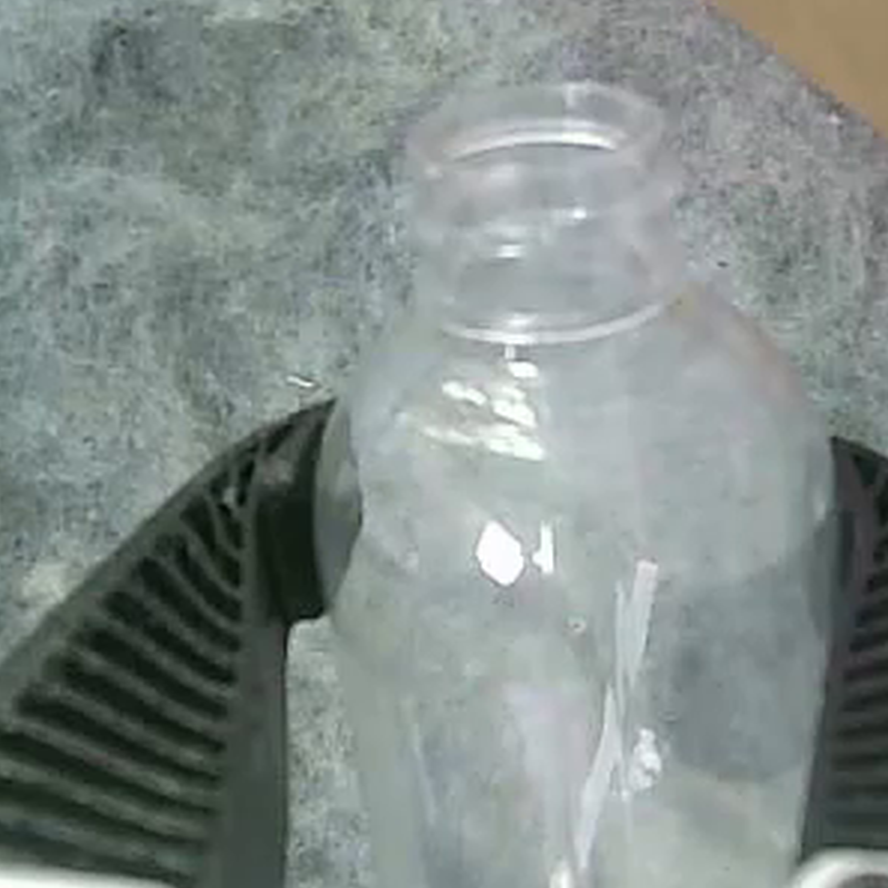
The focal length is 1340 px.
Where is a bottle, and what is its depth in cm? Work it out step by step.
Location: (575, 470)
Endpoints: (321, 523), (829, 523)
Apparent size = 829 - 321 = 508 px
Physical size ~ 4.6 cm
Depth = focal length * physical size / apparent size = 1340 * 4.6 / 508 = 12.1 cm
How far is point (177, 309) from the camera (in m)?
0.21
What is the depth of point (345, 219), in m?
0.21
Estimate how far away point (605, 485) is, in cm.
12.3
